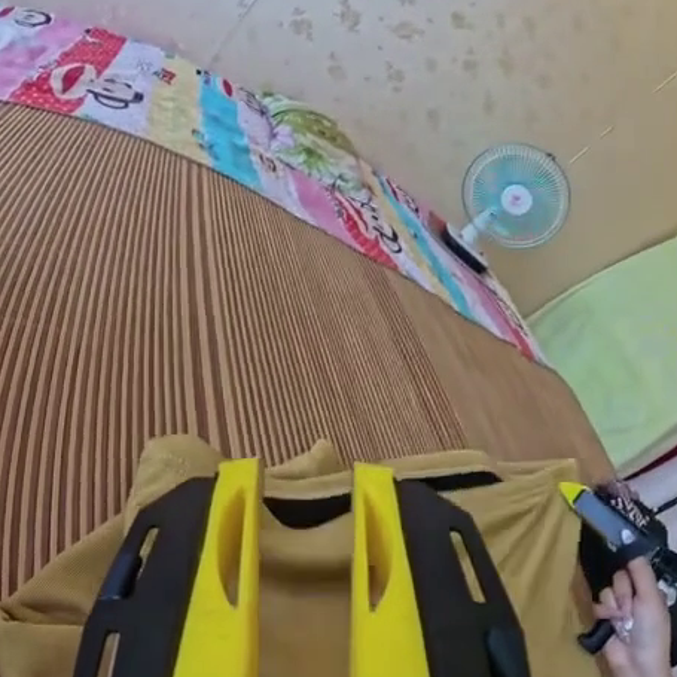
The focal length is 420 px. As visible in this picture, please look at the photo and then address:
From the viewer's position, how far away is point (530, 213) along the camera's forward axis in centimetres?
159.0

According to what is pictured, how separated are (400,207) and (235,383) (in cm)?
135.0

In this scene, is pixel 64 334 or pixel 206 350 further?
pixel 206 350

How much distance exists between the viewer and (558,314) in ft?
8.47

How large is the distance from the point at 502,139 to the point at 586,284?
1255mm

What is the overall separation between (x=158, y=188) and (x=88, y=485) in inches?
18.73

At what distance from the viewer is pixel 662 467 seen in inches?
86.69

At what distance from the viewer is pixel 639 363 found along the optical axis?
7.008 feet

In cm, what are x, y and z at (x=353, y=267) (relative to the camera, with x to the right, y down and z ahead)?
(3.0, -14.1, 84.2)

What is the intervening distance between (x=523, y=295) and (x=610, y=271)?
636mm

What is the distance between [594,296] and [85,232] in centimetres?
279.4

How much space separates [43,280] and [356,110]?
5.053 ft

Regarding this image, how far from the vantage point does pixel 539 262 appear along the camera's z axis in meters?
2.38

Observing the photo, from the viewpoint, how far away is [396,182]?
1851 millimetres

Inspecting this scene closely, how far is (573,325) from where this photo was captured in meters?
2.49

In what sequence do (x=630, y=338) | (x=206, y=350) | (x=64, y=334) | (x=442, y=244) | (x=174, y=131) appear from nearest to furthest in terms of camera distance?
(x=64, y=334) → (x=206, y=350) → (x=174, y=131) → (x=442, y=244) → (x=630, y=338)

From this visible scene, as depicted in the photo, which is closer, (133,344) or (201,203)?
(133,344)

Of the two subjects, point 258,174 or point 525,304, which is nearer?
point 258,174

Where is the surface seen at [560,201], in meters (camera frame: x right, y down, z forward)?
(0.845, -0.577, 1.530)

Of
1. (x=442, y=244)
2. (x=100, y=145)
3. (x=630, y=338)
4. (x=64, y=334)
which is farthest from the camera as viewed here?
(x=630, y=338)

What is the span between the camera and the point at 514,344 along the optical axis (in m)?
1.34

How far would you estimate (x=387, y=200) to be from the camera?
5.008 ft

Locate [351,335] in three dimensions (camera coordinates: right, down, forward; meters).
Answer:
(0.020, -0.005, 0.635)
